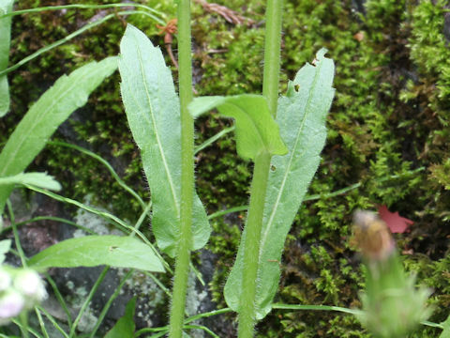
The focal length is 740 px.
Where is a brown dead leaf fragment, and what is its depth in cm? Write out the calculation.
Position in the image: (169, 38)
Endpoints: (168, 22), (176, 68)
Size in the image = sqrt((176 - 168)**2 + (68 - 22)**2) = 47 px
Real size ~ 1.4 cm
Depth = focal length * real size / size in the image = 740 * 1.4 / 47 = 22.0 cm
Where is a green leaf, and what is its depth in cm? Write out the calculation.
Position in the image: (288, 176)
Endpoints: (256, 315), (325, 51)
Size in the image = sqrt((325 - 256)**2 + (315 - 51)**2) = 273 px
Real size ~ 6.8 cm
Depth = focal length * real size / size in the image = 740 * 6.8 / 273 = 18.4 cm
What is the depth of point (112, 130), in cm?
22.5
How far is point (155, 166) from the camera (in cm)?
18.0
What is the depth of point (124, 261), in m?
0.157
